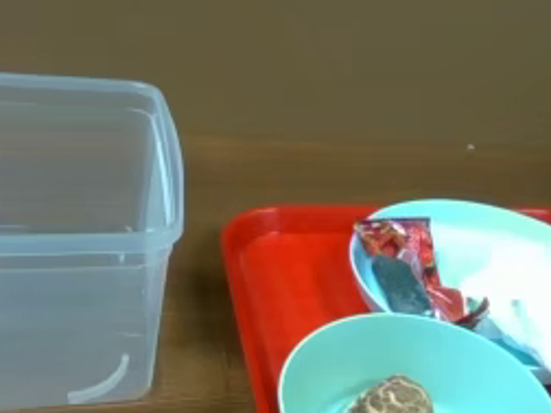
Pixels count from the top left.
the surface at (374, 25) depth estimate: 608 millimetres
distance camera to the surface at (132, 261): 290 millimetres
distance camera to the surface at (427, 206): 503 millimetres
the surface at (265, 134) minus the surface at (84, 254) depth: 358 millimetres
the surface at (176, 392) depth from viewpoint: 351 millimetres
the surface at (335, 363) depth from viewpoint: 327 millimetres
